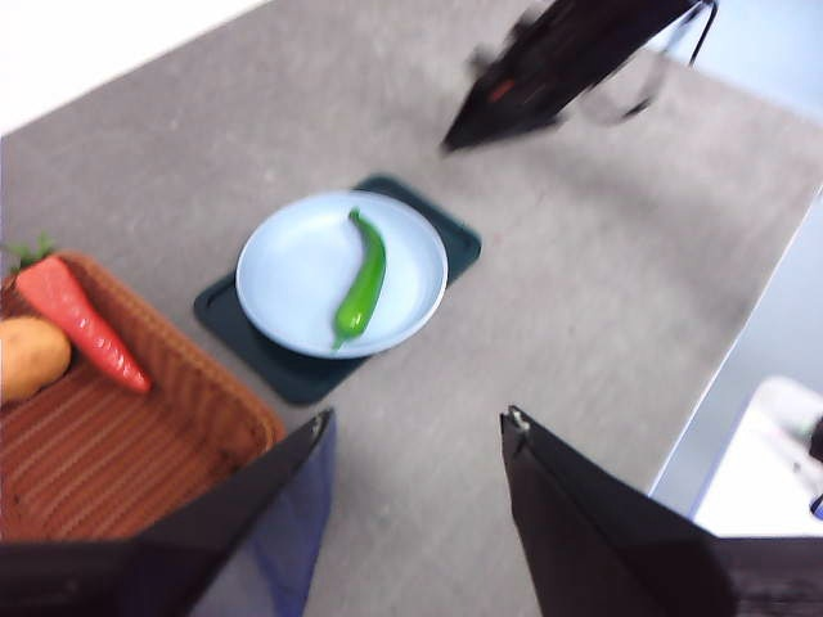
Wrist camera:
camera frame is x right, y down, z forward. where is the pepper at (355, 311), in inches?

(-2.4, 0.1, 21.5)

